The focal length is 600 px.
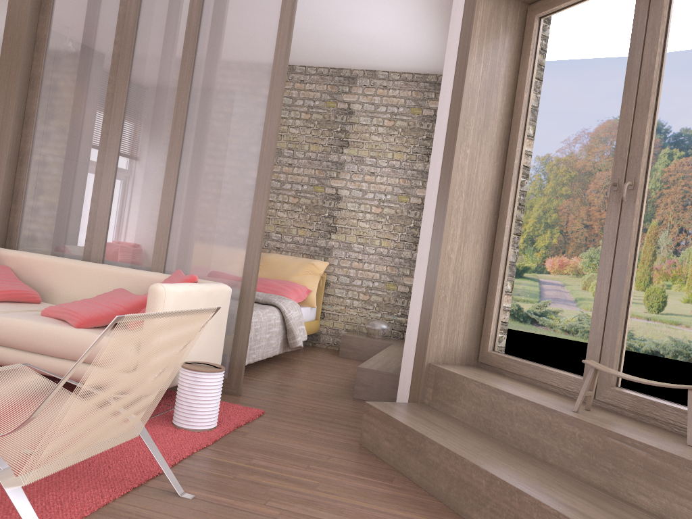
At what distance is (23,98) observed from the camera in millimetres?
4652

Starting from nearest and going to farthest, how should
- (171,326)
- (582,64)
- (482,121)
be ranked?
(171,326)
(582,64)
(482,121)

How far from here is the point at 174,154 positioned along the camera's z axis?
14.0 ft

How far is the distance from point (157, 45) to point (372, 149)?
2.99 m

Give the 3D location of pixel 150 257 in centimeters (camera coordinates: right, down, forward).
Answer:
(-142, -1, 435)

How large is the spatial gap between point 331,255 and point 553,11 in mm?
3912

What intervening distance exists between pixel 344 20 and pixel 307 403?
354 cm

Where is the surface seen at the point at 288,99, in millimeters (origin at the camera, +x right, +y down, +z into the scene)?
(-686, -1905, 7112)

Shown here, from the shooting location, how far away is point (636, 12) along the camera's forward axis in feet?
9.83

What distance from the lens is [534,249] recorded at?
3427mm

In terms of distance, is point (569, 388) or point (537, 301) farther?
point (537, 301)

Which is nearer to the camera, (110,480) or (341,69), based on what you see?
(110,480)

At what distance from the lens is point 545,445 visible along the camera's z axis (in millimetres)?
2706

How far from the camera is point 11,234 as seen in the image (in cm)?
467

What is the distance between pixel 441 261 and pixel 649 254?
45.3 inches

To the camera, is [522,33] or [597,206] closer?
[597,206]

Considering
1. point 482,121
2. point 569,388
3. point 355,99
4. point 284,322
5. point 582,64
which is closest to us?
point 569,388

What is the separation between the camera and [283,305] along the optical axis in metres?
5.49

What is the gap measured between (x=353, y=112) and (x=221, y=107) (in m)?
2.94

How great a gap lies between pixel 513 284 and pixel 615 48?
1.37 m

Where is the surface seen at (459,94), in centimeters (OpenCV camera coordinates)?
(68, -99, 359)

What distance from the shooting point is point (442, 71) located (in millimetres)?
6598

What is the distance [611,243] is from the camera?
9.68 ft
